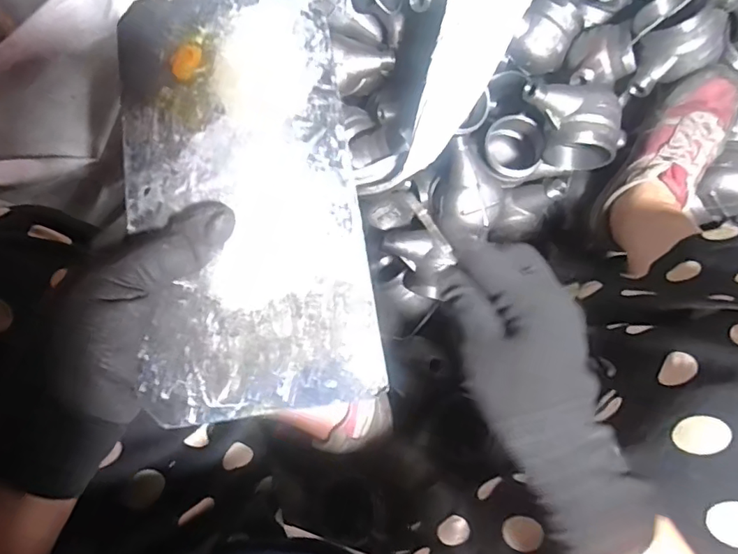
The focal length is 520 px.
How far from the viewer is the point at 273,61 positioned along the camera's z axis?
0.877 ft

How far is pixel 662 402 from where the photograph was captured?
13.58 inches

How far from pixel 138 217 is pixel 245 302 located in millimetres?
77

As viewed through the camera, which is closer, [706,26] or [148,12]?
[148,12]

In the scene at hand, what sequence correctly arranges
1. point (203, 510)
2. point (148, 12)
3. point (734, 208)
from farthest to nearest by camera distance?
point (734, 208)
point (203, 510)
point (148, 12)

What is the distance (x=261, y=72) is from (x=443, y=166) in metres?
0.49

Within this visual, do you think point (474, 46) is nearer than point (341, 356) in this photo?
No

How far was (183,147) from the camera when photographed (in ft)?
0.87

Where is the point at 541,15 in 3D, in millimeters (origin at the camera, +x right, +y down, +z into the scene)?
(211, -325, 655)

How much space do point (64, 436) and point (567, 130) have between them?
586mm

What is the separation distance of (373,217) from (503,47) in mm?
271

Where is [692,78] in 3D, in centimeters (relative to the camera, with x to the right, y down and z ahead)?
(35.9, -22.3, 60.9)

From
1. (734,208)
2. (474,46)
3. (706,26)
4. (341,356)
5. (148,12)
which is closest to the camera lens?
(341,356)

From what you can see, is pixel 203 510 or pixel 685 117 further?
pixel 685 117

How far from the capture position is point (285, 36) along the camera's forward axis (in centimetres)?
26.9

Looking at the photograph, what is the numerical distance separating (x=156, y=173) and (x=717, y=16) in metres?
0.63

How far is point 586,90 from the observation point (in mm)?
615

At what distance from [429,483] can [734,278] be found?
385 millimetres

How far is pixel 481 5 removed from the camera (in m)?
0.52

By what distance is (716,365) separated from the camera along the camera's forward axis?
33.0 centimetres

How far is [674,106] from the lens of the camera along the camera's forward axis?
2.015ft

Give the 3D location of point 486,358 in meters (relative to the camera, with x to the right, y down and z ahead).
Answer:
(0.062, 0.043, 0.288)

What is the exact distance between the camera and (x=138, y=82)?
10.82 inches
